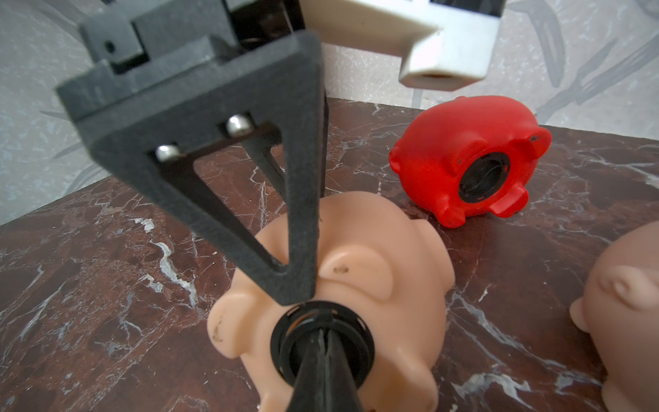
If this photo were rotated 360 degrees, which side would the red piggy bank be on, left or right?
Right.
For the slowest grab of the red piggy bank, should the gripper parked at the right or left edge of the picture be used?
Left.
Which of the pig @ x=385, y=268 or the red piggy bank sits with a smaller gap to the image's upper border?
The red piggy bank.
